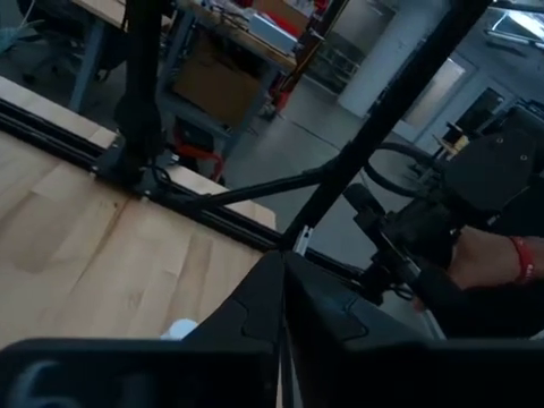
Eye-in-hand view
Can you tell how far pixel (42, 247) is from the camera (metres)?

Estimated at 0.514 m.

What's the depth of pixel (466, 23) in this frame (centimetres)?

Roughly 57.8 cm.

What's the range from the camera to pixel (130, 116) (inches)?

Maybe 24.9 in.

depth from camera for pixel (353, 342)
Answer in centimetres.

About 5.9 cm from the camera.

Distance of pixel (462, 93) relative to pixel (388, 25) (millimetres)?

Approximately 1567 mm.

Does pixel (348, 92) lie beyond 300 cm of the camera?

yes

